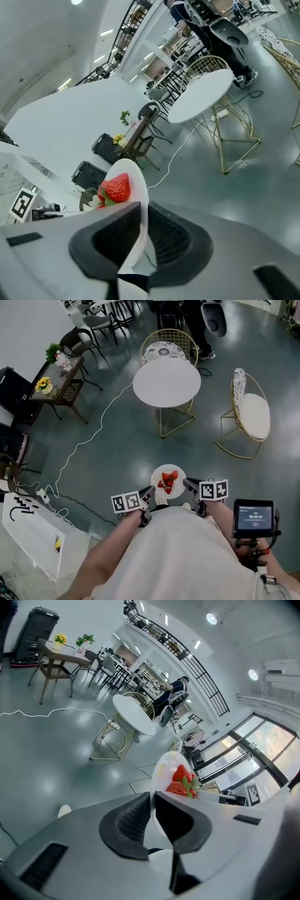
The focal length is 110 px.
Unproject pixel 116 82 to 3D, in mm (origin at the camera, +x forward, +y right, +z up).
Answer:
(3722, -1226, 2518)

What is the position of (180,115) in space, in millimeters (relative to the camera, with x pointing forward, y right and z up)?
(654, 184, 211)

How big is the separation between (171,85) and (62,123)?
3.165 meters

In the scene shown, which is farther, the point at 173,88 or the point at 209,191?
the point at 173,88

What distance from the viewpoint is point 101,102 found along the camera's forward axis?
3.269 m

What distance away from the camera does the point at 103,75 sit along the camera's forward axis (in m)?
5.069

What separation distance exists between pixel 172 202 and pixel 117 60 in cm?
694.4

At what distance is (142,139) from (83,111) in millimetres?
2226

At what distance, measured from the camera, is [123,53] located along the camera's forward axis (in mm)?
4649

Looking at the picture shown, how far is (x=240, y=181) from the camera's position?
0.726 meters

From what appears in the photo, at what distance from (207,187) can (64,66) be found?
732.9cm

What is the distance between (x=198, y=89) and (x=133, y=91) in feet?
12.649

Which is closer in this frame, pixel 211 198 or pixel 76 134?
pixel 211 198

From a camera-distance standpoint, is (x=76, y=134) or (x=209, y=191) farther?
(x=76, y=134)

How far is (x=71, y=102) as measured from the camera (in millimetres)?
2852

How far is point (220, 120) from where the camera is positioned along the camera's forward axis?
1.271 metres

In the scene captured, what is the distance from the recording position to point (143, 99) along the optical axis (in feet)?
13.326

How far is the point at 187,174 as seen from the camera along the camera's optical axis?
1.222 metres

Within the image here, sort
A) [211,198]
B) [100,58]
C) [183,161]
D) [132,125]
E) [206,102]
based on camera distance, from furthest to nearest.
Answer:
1. [100,58]
2. [132,125]
3. [183,161]
4. [211,198]
5. [206,102]

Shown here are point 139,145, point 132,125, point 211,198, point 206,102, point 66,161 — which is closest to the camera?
point 206,102

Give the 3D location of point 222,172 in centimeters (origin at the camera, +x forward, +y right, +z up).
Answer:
(90.2, 64.0, -19.7)

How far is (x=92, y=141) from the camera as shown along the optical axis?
293.5cm

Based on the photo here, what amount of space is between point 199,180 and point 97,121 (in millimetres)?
3104
